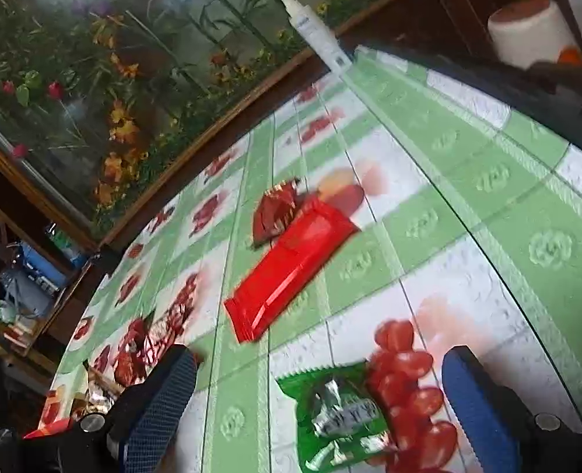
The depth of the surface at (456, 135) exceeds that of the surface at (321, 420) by 99 mm.
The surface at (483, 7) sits 980 mm from the camera.
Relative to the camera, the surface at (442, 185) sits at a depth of 213 mm.
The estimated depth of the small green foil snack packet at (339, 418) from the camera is 135 mm.
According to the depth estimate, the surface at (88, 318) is 684 mm from the camera.
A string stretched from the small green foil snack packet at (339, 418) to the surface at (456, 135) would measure 209 mm.
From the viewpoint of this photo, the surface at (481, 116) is 222 mm away.
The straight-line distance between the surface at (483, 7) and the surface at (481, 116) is 1212 mm.
